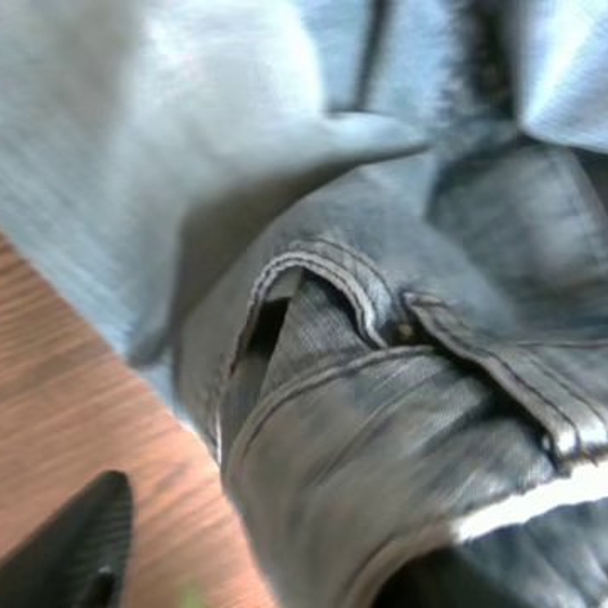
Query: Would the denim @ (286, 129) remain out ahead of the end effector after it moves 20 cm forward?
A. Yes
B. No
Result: B
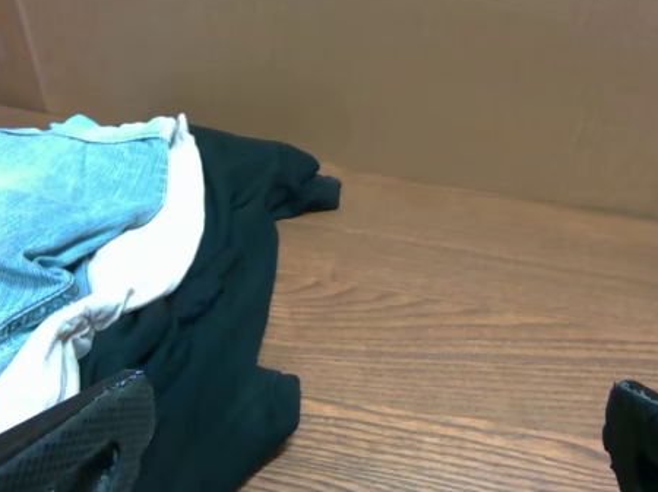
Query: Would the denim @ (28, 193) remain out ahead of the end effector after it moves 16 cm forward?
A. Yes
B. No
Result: A
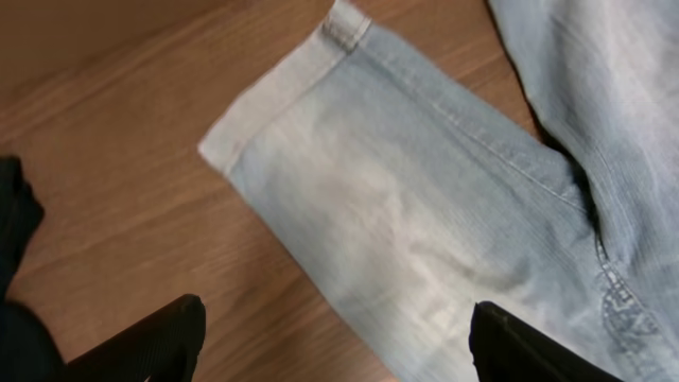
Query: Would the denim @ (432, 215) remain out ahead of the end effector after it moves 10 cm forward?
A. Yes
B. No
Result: A
